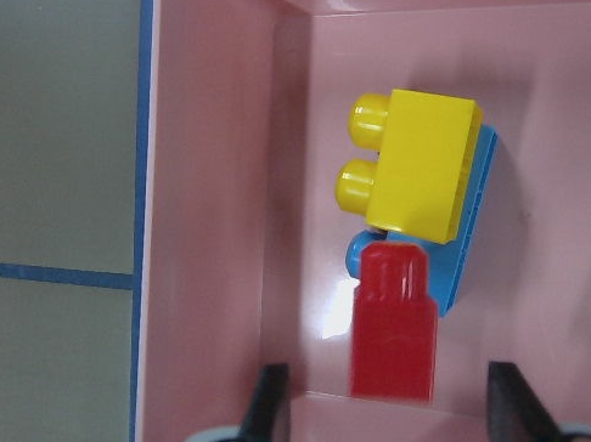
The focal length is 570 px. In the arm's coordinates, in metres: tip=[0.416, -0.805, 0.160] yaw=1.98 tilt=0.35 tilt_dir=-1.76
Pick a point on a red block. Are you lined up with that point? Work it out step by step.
Red block: at (395, 311)
Going straight down, the gripper lands at: (418, 354)
Gap right in the image ≈ -0.008 m
Gap up in the image ≈ 0.017 m
Image right, in the arm's axes = (cos(yaw), sin(yaw)) = (cos(1.98), sin(1.98)) = (-0.398, 0.917)
Image up, in the arm's axes = (-sin(yaw), cos(yaw)) = (-0.917, -0.398)
Move = gap right × image right + gap up × image up = -0.008 × (-0.398, 0.917) + 0.017 × (-0.917, -0.398) = (-0.012, -0.014) m
Target = tip + move = (0.416, -0.805) + (-0.012, -0.014) = (0.404, -0.819) m
Distance to move = √((-0.012)² + (-0.014)²) = 0.018 m
Lined up (within 0.02 m)? 0.018 < 0.02, so yes
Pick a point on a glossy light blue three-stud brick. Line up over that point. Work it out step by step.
Glossy light blue three-stud brick: at (446, 256)
Going straight down, the gripper lands at: (418, 354)
Gap right in the image ≈ 0.004 m
Gap up in the image ≈ 0.034 m
Image right, in the arm's axes = (cos(yaw), sin(yaw)) = (cos(1.98), sin(1.98)) = (-0.398, 0.917)
Image up, in the arm's axes = (-sin(yaw), cos(yaw)) = (-0.917, -0.398)
Move = gap right × image right + gap up × image up = 0.004 × (-0.398, 0.917) + 0.034 × (-0.917, -0.398) = (-0.033, -0.010) m
Target = tip + move = (0.416, -0.805) + (-0.033, -0.010) = (0.383, -0.815) m
Distance to move = √((-0.033)² + (-0.010)²) = 0.034 m
Lined up before moving (within 0.02 m)? 0.034 ≥ 0.02, so no
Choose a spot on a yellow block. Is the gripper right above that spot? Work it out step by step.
Yellow block: at (409, 192)
Going straight down, the gripper lands at: (418, 354)
Gap right in the image ≈ -0.007 m
Gap up in the image ≈ 0.063 m
Image right, in the arm's axes = (cos(yaw), sin(yaw)) = (cos(1.98), sin(1.98)) = (-0.398, 0.917)
Image up, in the arm's axes = (-sin(yaw), cos(yaw)) = (-0.917, -0.398)
Move = gap right × image right + gap up × image up = -0.007 × (-0.398, 0.917) + 0.063 × (-0.917, -0.398) = (-0.055, -0.031) m
Target = tip + move = (0.416, -0.805) + (-0.055, -0.031) = (0.361, -0.836) m
Distance to move = √((-0.055)² + (-0.031)²) = 0.063 m
Lined up (within 0.02 m)? 0.063 ≥ 0.02, so no
